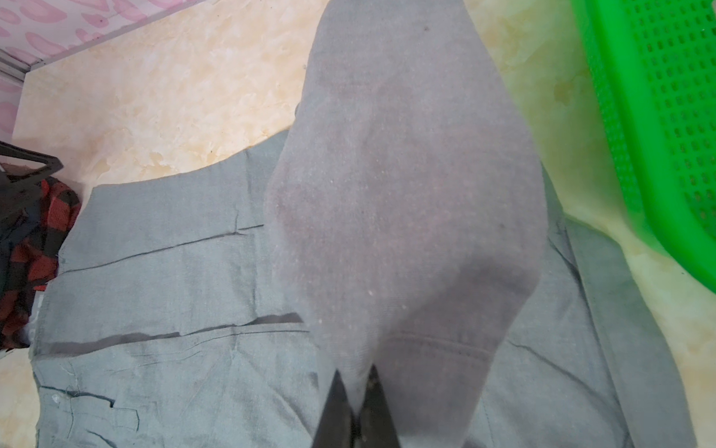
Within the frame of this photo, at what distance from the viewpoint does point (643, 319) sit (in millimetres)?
206

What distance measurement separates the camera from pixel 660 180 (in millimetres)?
143

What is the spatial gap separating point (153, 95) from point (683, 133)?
593mm

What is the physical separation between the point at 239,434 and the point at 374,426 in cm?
29.6

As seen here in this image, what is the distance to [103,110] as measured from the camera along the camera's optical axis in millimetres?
449

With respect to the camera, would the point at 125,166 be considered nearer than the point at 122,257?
No

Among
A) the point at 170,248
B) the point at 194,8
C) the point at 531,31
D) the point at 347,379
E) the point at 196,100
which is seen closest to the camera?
the point at 347,379

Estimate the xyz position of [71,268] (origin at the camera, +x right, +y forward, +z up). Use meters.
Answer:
(-0.412, 0.407, -0.060)

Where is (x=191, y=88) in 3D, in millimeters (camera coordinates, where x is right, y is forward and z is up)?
(-235, 397, 178)

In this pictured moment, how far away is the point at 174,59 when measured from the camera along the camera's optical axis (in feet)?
1.370

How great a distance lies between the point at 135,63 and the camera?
1.461 ft

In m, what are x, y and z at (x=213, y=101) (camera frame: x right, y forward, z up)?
(-0.193, 0.379, 0.154)

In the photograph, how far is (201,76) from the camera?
395mm

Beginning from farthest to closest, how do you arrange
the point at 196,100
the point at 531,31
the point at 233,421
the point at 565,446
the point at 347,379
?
the point at 196,100, the point at 233,421, the point at 531,31, the point at 565,446, the point at 347,379

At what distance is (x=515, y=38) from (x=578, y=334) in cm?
24.9

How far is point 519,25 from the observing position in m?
0.275

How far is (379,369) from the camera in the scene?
0.330 ft

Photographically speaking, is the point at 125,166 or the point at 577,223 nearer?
the point at 577,223

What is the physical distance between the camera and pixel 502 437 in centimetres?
22.0

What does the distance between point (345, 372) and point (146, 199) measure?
1.365 ft

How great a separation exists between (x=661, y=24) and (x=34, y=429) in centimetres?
80.1

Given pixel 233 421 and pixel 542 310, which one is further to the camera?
pixel 233 421

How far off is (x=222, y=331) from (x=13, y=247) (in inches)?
13.32
